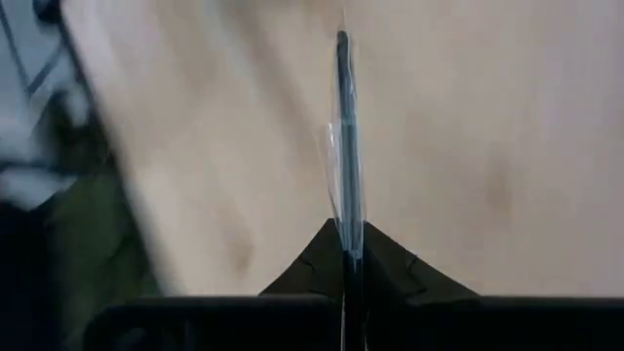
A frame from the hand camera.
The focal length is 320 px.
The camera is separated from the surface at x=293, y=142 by 22 cm.
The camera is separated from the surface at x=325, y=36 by 21 cm.
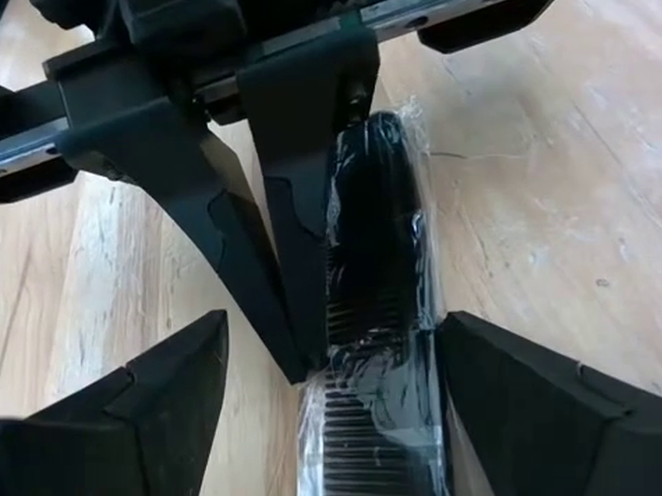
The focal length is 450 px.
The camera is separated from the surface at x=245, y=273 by 10 cm.
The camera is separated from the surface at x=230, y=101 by 11 cm.
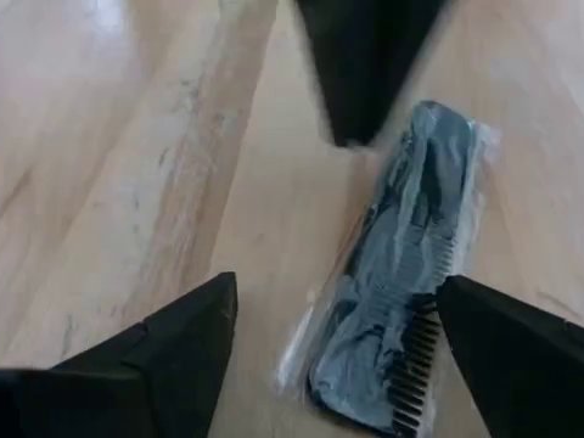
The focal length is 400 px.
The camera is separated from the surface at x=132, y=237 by 10 cm.
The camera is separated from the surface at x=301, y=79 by 14 cm.
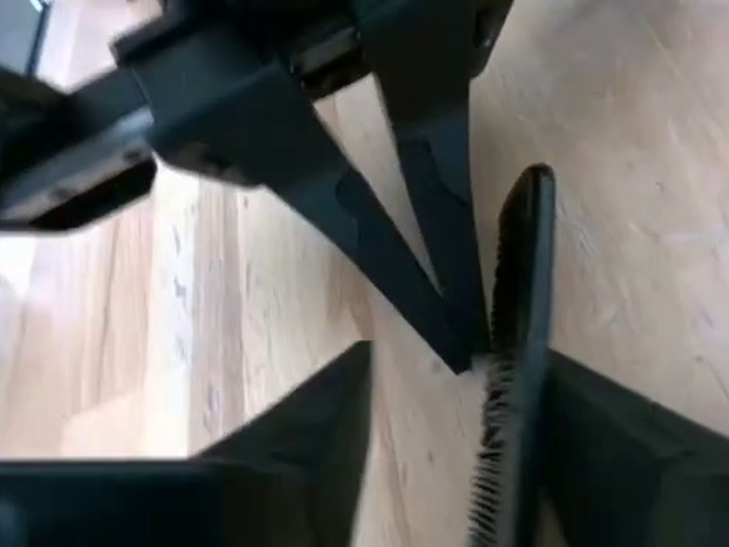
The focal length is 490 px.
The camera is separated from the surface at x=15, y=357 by 23 cm.
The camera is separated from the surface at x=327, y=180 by 10 cm.
